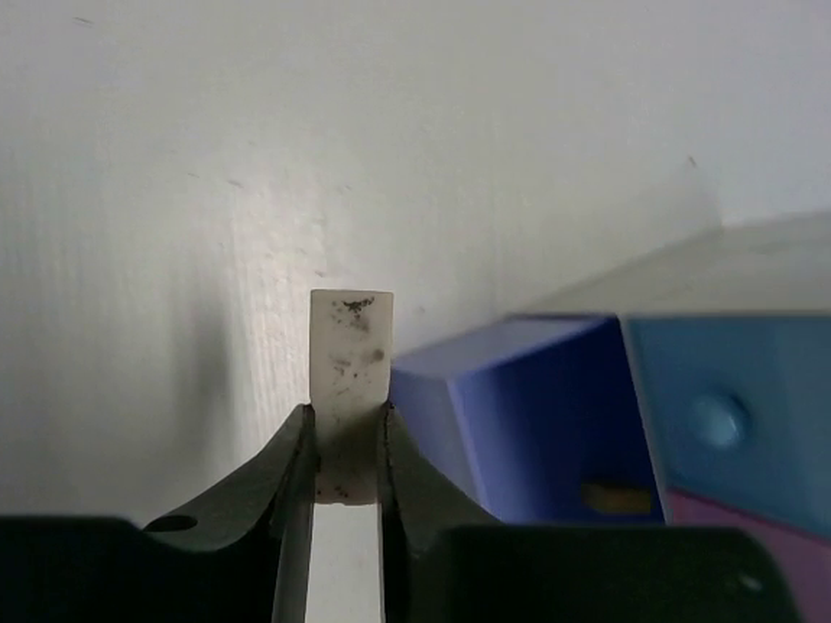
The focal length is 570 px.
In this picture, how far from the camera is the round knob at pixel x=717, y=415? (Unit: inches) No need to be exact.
Approximately 8 inches.

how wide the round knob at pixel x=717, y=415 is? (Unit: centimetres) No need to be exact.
I'd estimate 2 centimetres.

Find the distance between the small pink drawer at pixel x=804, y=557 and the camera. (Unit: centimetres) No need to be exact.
About 19 centimetres from the camera.

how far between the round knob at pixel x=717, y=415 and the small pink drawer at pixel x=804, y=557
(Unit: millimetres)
52 millimetres or so.

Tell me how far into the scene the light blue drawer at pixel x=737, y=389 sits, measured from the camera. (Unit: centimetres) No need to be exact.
The camera is 19 centimetres from the light blue drawer at pixel x=737, y=389.

